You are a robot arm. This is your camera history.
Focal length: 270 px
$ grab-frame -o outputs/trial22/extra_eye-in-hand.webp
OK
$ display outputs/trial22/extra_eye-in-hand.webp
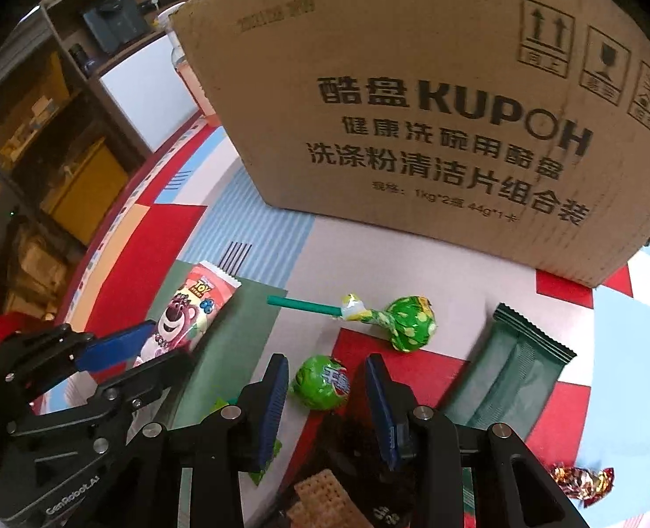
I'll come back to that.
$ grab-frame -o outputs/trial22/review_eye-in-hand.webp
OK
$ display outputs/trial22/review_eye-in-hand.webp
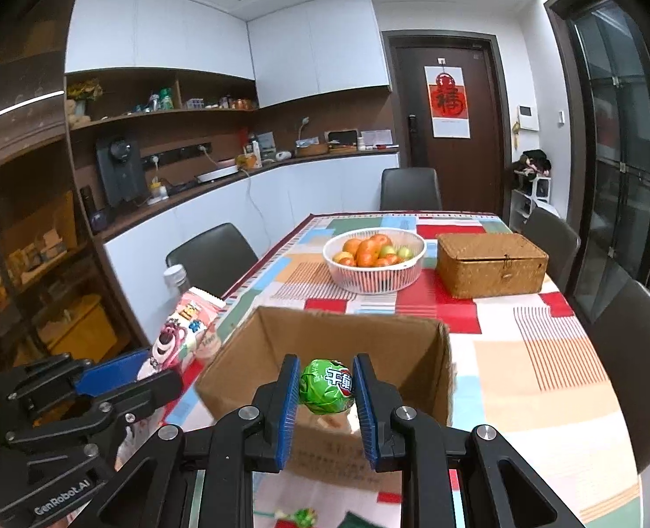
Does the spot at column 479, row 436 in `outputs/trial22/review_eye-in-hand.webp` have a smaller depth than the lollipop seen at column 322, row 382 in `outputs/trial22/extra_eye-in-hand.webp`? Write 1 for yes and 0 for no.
1
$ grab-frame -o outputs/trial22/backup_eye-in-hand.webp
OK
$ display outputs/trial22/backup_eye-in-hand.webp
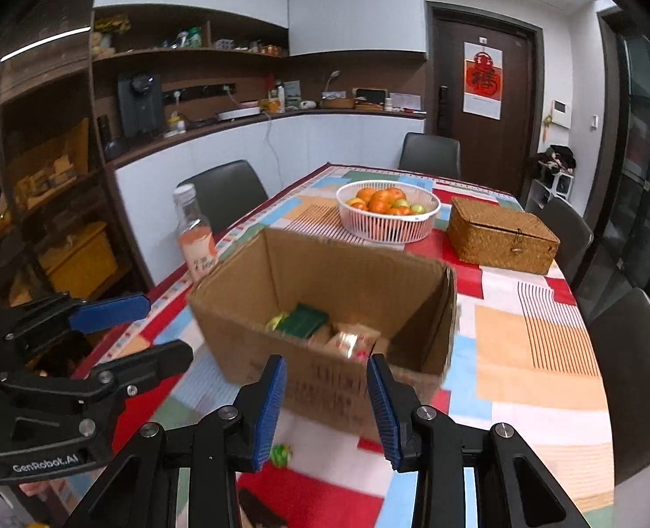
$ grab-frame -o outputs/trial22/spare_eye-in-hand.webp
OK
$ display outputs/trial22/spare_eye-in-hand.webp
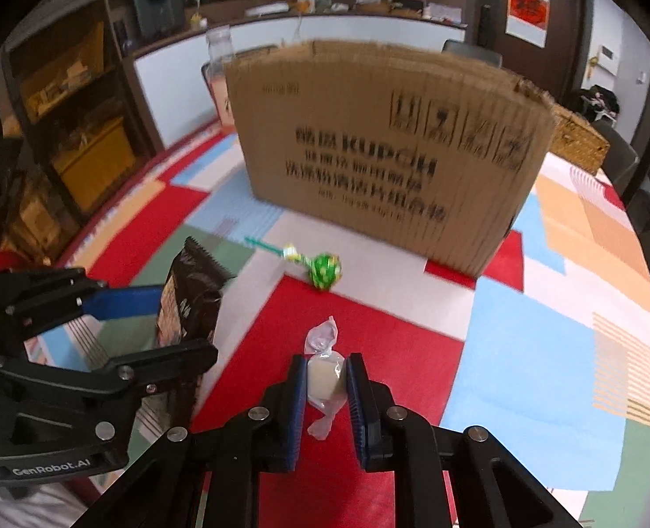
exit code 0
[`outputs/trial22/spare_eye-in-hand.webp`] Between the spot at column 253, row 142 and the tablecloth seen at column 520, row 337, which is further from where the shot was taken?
the spot at column 253, row 142
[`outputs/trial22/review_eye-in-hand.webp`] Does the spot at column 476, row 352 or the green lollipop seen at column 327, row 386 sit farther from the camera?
the spot at column 476, row 352
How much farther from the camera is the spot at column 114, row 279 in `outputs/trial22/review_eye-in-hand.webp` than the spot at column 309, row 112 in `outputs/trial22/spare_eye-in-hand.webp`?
648 mm
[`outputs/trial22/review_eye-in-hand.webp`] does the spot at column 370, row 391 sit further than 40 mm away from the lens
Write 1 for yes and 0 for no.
1
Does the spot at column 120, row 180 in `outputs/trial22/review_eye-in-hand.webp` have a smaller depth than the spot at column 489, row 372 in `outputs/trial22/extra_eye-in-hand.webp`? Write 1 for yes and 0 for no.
0
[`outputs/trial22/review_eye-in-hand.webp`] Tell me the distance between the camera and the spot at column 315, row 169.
approx. 2014 mm
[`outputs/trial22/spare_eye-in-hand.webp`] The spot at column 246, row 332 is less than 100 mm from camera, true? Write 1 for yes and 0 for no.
0
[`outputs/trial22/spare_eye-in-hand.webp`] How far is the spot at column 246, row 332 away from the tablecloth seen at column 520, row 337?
approx. 216 mm
